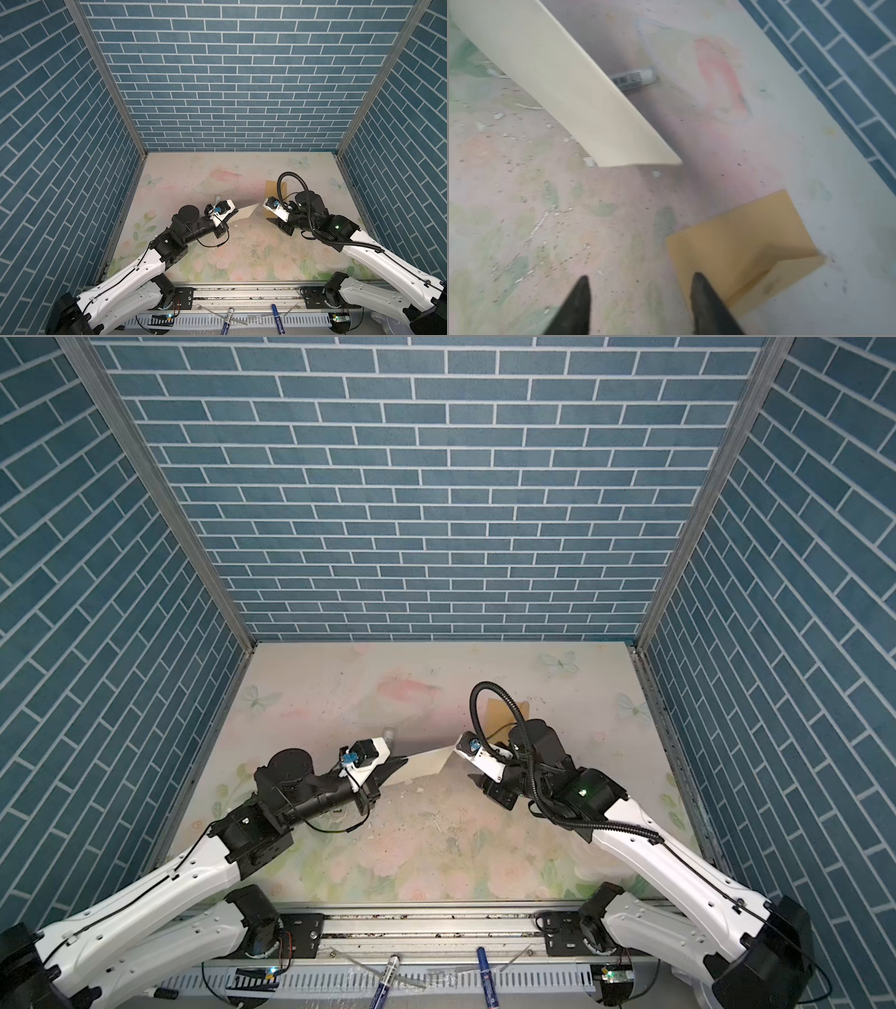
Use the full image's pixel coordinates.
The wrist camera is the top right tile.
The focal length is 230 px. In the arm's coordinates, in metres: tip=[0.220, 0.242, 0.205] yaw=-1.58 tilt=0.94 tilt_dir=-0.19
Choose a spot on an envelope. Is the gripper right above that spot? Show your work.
Envelope: at (742, 241)
Spot straight below the gripper: (595, 279)
Offset right in the picture ~ 0.198 m
Offset up in the picture ~ 0.040 m
Picture right, in the arm's axes = (cos(yaw), sin(yaw)) = (cos(-1.58), sin(-1.58)) = (-0.009, -1.000)
Picture up, in the arm's axes = (-sin(yaw), cos(yaw)) = (1.000, -0.009)
Move = offset right * picture right + offset up * picture up = 0.198 * (-0.009, -1.000) + 0.040 * (1.000, -0.009) = (0.038, -0.198) m
Goal = tip + move = (0.220, 0.242) + (0.038, -0.198) = (0.258, 0.044) m
Distance to move = sqrt(0.038**2 + (-0.198)**2) = 0.202 m
Lined up (within 0.02 m)? 0.202 >= 0.02, so no
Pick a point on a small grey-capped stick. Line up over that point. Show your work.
Small grey-capped stick: at (634, 77)
Spot straight below the gripper: (595, 279)
Offset right in the picture ~ 0.040 m
Offset up in the picture ~ 0.257 m
Picture right, in the arm's axes = (cos(yaw), sin(yaw)) = (cos(-1.58), sin(-1.58)) = (-0.009, -1.000)
Picture up, in the arm's axes = (-sin(yaw), cos(yaw)) = (1.000, -0.009)
Move = offset right * picture right + offset up * picture up = 0.040 * (-0.009, -1.000) + 0.257 * (1.000, -0.009) = (0.257, -0.042) m
Goal = tip + move = (0.220, 0.242) + (0.257, -0.042) = (0.477, 0.200) m
Distance to move = sqrt(0.257**2 + (-0.042)**2) = 0.260 m
Lined up to begin with (within 0.02 m)? 0.260 >= 0.02, so no
